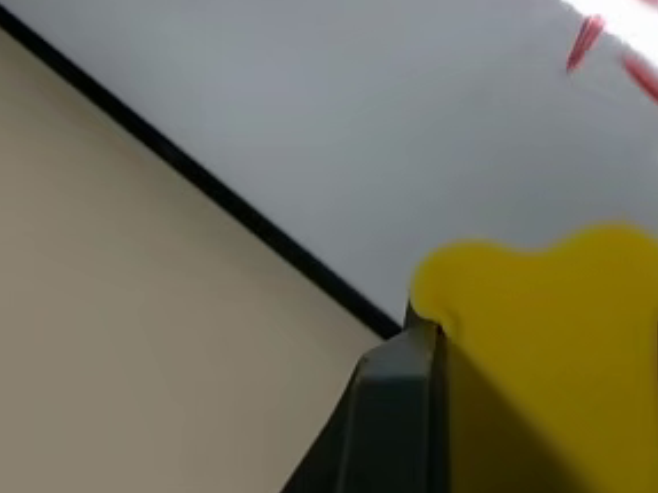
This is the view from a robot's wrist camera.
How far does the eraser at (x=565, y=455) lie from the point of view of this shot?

About 0.090 metres.

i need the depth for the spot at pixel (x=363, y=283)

That's 0.179 metres.

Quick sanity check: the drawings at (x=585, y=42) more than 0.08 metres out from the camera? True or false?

True.

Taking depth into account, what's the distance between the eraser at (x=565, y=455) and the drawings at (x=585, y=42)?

0.094 metres

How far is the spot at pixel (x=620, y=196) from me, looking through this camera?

It's roughly 0.157 metres from the lens.

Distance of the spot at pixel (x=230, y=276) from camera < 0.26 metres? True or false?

True.

